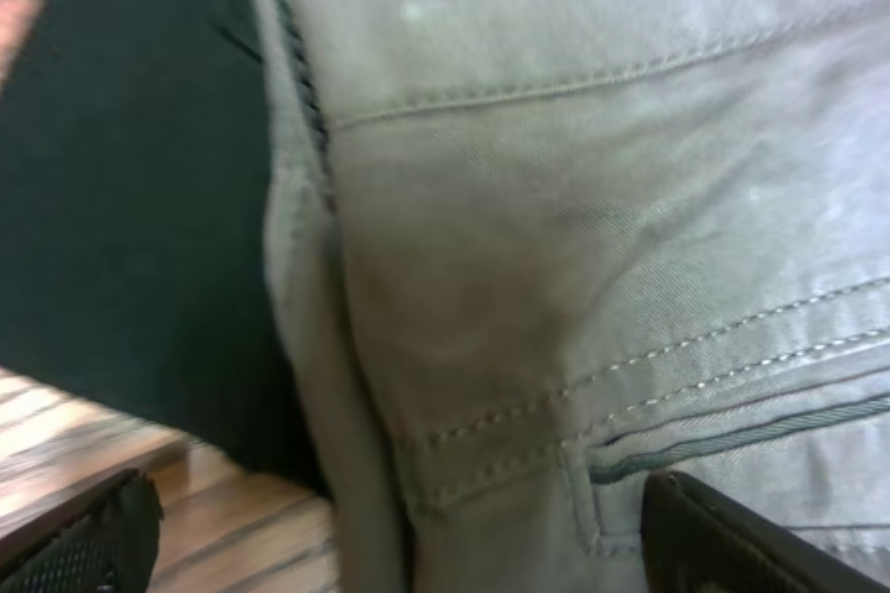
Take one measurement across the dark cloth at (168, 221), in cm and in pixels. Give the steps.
Real size ≈ 7.9 cm
Edge pixels: (96, 399), (250, 19)
Size in the image = sqrt((250 - 96)^2 + (399 - 19)^2) = 410 px
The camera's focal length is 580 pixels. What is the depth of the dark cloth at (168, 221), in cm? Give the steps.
Distance = focal length * real size / size in the image = 580 * 7.9 / 410 = 11.2 cm
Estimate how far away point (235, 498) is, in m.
0.112
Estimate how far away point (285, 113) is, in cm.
11.6
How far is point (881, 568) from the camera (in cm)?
13.3
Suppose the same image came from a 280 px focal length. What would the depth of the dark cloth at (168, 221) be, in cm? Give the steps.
Distance = focal length * real size / size in the image = 280 * 7.9 / 410 = 5.4 cm
